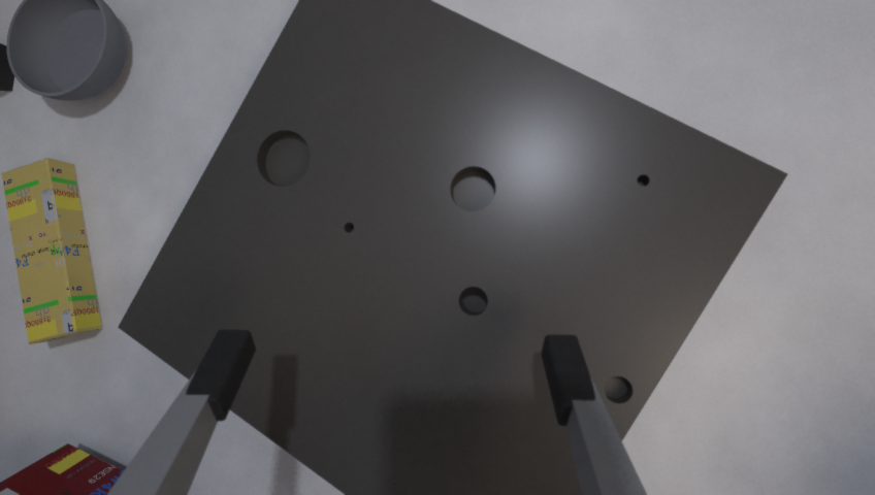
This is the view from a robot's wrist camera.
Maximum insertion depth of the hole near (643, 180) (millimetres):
6
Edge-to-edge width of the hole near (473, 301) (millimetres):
11
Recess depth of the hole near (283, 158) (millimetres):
7
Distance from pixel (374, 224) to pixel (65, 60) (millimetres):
183
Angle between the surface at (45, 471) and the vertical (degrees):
14
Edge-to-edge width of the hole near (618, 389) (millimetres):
10
